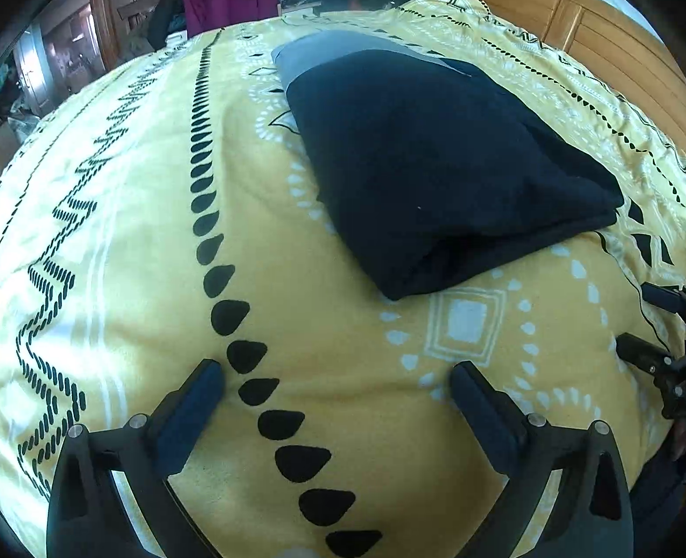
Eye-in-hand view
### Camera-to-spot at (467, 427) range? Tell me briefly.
Maybe 8.3 cm.

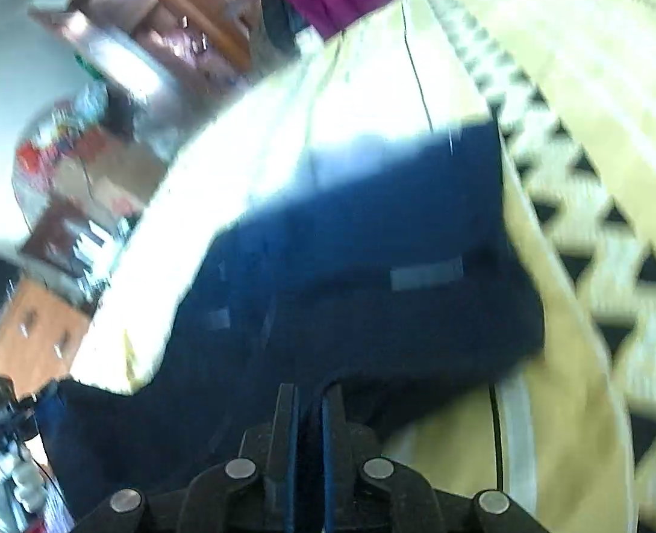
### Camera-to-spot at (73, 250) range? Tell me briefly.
Maybe 175.5 cm.

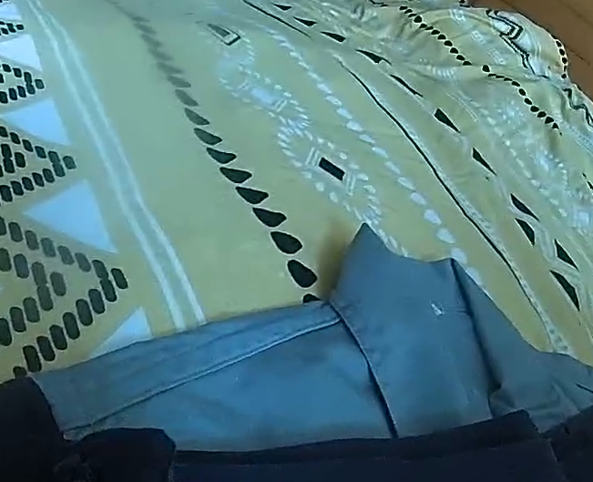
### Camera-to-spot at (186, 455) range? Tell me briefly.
Maybe 14.6 cm.

